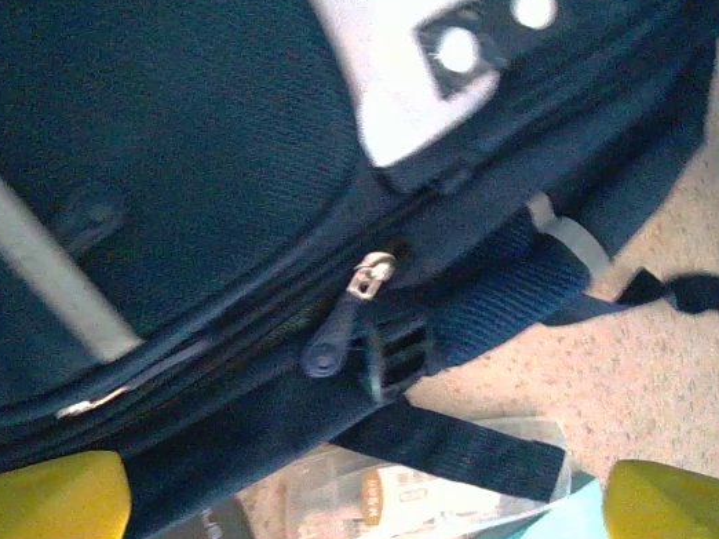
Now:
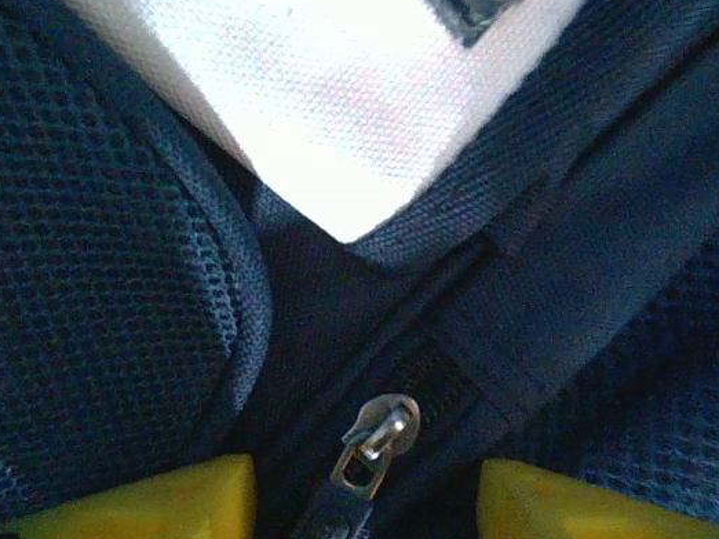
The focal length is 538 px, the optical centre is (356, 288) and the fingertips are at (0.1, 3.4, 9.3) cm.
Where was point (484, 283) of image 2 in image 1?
[427, 212]
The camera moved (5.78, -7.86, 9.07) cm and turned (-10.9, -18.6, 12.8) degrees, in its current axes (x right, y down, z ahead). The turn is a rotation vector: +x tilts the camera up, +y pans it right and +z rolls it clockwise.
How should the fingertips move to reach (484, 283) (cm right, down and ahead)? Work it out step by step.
Same point in image 1: (427, 212)
Lens distortion: small
Corrected for the turn = (427, 212) rotated by (10.9, 18.6, -12.8) degrees = (593, 52)
Parallax in y = 52 − 283 = -231 px
Pixels from centre = 52 − 288 = -236 px
Depth = (focal length × move down − pixels from centre × move ahead) / parallax = (538 × (-7.86) − (-236) × 9.07) / (-231) = (-4228.68 − (-2140.52)) / (-231) = -2088.16 / (-231) = 9.0 cm
Right of the camera = (x − centre x) × depth / focal length = (484 − 356) × 9.0 / 538 = 2.1 cm
Down from the camera = (y − centre y) × depth / focal length = (283 − 288) × 9.0 / 538 = -0.1 cm
Offset = (right, down, depth) − fingertips = (2.1, -0.1, 9.0) − (0.1, 3.4, 9.3) = (2.0, -3.5, -0.3) cm
Between the fingers? no
